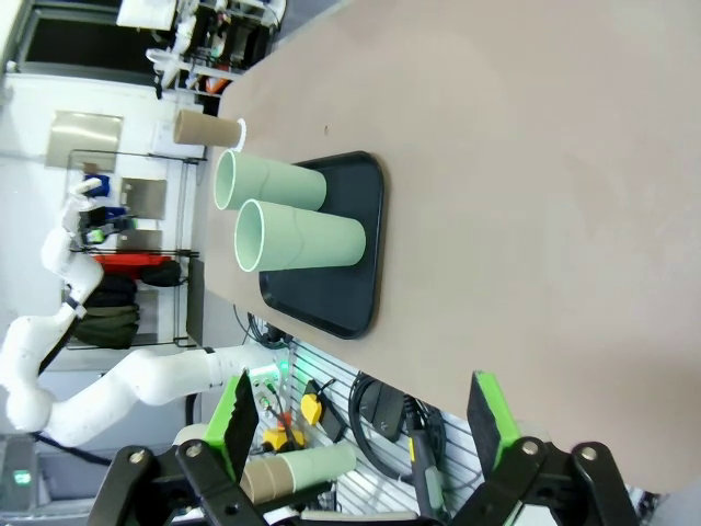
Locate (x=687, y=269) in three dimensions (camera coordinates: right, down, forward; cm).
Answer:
(26.4, -0.4, 23.1)

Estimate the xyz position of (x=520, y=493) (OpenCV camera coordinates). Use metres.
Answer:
(0.041, 0.054, 0.081)

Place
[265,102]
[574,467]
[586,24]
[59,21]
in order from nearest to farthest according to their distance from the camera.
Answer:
1. [574,467]
2. [586,24]
3. [265,102]
4. [59,21]

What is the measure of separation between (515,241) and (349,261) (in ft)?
0.780

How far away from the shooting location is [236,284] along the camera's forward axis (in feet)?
2.970

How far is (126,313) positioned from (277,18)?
312.5cm

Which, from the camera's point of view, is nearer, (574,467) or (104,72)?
(574,467)

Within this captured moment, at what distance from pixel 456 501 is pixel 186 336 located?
4246 mm

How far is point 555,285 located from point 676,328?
121mm

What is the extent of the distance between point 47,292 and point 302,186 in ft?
13.303

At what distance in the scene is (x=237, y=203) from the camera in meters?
0.545

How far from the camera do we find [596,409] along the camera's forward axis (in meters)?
0.290

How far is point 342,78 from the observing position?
58.6cm

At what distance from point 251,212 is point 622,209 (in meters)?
0.405

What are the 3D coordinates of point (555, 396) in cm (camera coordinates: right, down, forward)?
(19.0, 11.4, 32.4)

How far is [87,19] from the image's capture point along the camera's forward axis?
9.961 ft

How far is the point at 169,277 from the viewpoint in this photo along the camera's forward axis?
12.519 feet

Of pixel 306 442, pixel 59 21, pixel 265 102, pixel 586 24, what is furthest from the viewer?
pixel 59 21

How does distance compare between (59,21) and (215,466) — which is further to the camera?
(59,21)

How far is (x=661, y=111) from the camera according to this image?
238mm

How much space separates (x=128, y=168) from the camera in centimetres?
361.7

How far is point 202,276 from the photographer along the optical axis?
3.905 m

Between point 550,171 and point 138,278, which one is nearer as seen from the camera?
point 550,171
